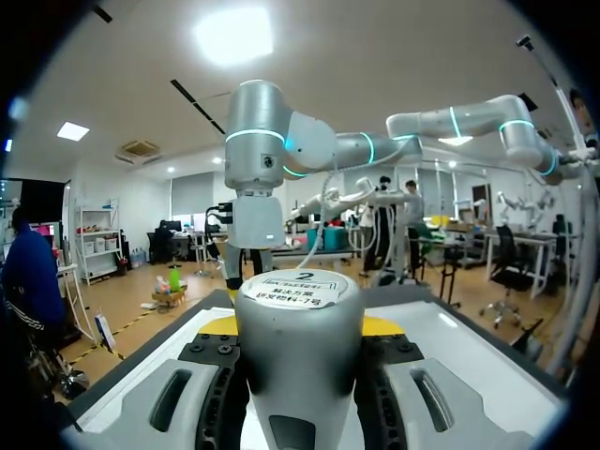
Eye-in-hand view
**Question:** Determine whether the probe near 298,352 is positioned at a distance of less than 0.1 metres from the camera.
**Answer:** Yes

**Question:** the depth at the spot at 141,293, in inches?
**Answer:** 83.9 inches.

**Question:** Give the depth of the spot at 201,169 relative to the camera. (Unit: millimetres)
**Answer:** It's roughly 4681 millimetres from the lens.

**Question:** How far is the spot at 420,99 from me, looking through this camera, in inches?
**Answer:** Somewhere near 78.5 inches.

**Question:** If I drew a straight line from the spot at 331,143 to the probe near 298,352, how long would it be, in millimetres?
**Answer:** Just about 352 millimetres.

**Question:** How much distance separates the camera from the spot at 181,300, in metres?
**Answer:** Roughly 2.166 metres.

